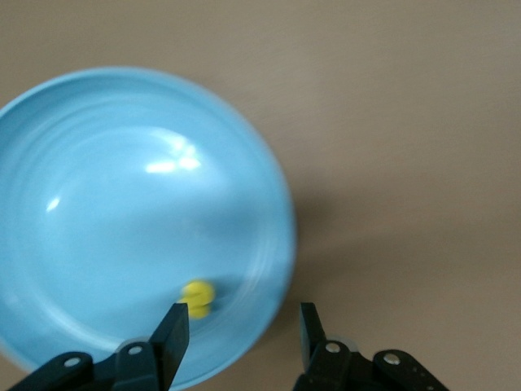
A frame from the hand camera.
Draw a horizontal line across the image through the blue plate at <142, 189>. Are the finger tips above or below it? In the image, the finger tips are below the blue plate at <142, 189>.
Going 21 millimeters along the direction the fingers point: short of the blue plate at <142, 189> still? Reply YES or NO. YES
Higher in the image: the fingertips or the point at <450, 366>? In the image, the fingertips appear higher than the point at <450, 366>.
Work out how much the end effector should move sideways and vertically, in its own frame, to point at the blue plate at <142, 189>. You'd move 67 millimeters to the left and 65 millimeters up.
